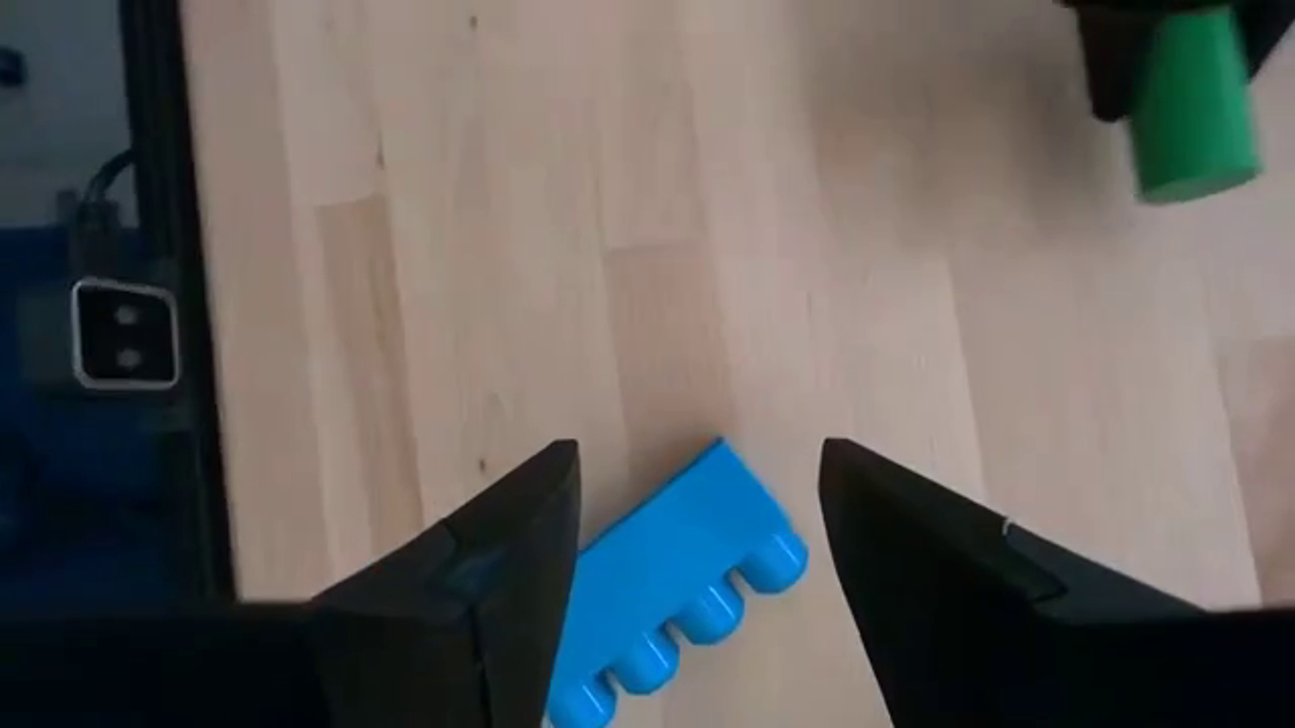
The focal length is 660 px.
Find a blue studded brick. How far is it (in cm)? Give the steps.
Position in the image: (668, 577)
Endpoints: (602, 534), (688, 641)
Apparent size = √((688 − 602)² + (641 − 534)²) = 137 px
True size ≈ 5.3 cm
Distance from the camera = focal length × true size / apparent size = 660 × 5.3 / 137 = 25.5 cm
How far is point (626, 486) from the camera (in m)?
0.285
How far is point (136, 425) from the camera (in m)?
0.300
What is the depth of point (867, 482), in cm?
9.4
